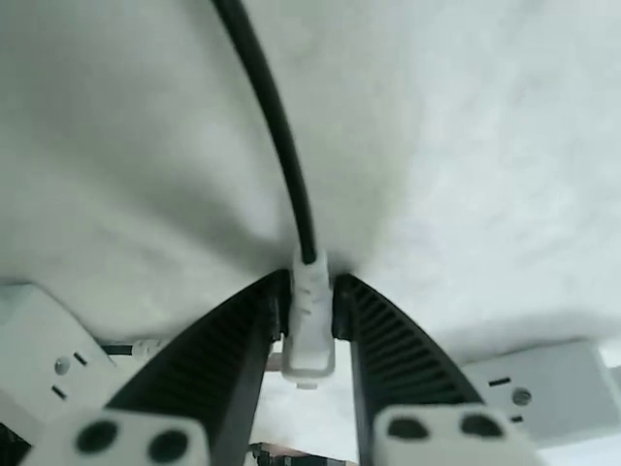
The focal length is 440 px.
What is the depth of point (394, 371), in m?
0.091
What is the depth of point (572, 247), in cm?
10.0
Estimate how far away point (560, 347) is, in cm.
13.1
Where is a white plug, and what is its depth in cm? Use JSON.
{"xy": [309, 344], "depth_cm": 11.3}
